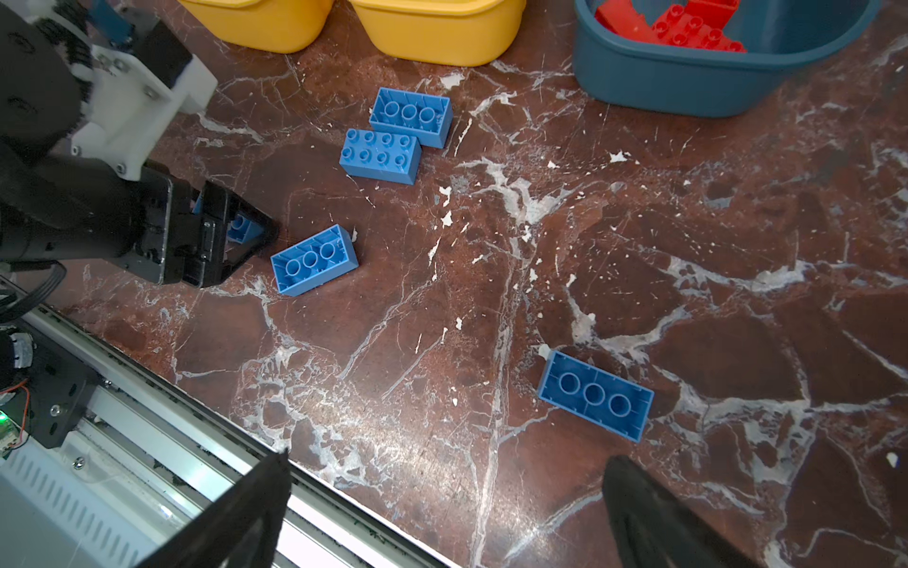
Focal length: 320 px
Question: If a tool must reach the blue lego at column 417, row 115 from the side not facing the blue rectangular plastic brick at column 578, row 387, is that right or left, from the camera's view?
[A] left
[B] right
Answer: [A]

Question: If the picture loses rows of pixels from its top, does the blue lego at column 417, row 115 outlast the blue rectangular plastic brick at column 578, row 387?
[A] no
[B] yes
Answer: [A]

Question: A hand sweeping in sideways from the right side of the frame would come level with which one first, the blue lego at column 417, row 115 or the blue rectangular plastic brick at column 578, row 387?
[A] the blue rectangular plastic brick
[B] the blue lego
Answer: [A]

